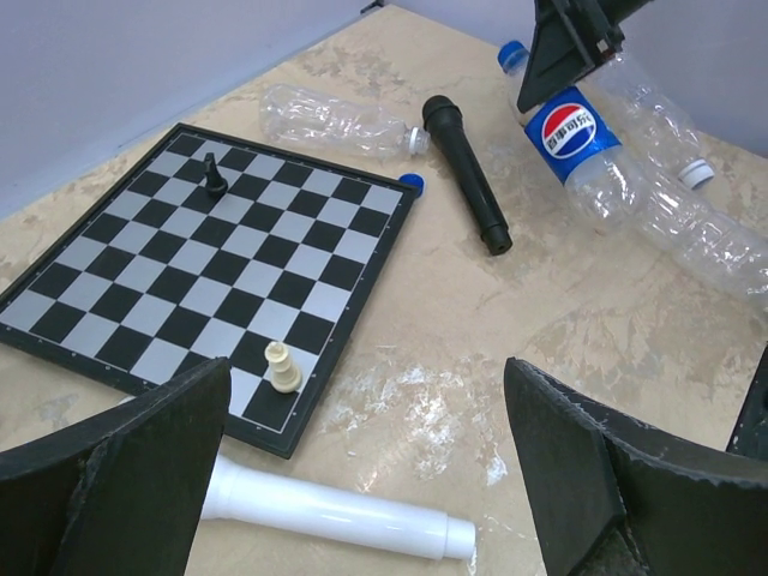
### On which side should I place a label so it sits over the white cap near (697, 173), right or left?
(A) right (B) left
A

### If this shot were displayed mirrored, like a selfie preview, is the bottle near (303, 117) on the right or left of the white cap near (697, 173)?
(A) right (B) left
A

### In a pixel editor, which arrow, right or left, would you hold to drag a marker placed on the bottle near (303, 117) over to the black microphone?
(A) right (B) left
A

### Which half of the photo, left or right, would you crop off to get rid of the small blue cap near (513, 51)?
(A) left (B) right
B

